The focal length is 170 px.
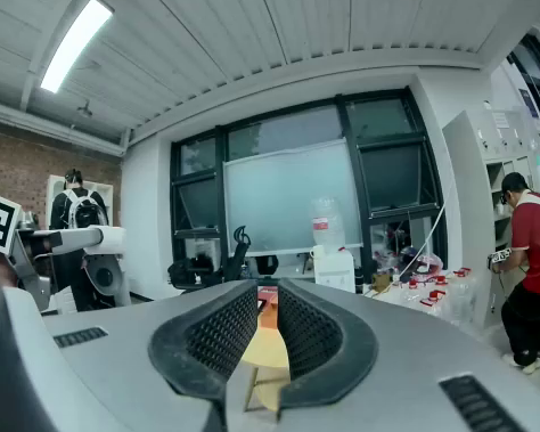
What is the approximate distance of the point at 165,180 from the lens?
7.494 feet

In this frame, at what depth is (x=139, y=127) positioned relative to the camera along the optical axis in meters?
2.194

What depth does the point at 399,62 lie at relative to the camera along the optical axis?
117.4 cm

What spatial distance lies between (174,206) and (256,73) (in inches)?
83.44

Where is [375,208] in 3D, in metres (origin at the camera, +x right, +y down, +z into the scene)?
(1.171, -0.067, 1.742)

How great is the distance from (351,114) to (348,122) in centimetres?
18.8

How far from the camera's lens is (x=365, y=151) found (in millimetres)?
1678

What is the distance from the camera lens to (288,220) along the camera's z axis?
78.31 inches

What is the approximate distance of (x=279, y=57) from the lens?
139.2 centimetres

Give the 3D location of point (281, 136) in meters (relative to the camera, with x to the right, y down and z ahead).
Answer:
(0.151, -1.000, 2.012)

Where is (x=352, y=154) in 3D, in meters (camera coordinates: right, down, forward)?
(0.906, -0.656, 1.690)

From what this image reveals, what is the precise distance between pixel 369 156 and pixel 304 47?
1.384 meters

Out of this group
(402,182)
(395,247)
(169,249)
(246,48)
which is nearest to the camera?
(246,48)

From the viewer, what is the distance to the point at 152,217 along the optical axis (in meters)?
2.173

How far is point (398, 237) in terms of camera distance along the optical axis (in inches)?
76.22

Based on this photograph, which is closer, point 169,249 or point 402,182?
point 402,182

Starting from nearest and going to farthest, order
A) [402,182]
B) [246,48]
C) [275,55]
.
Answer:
[246,48], [275,55], [402,182]

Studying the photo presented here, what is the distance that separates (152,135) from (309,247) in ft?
9.287

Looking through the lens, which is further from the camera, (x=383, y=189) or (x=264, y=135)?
(x=264, y=135)

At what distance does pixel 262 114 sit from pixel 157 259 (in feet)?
7.977

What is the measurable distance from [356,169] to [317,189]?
483 millimetres

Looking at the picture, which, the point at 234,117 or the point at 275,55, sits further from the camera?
the point at 234,117

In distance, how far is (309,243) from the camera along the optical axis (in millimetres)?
1940
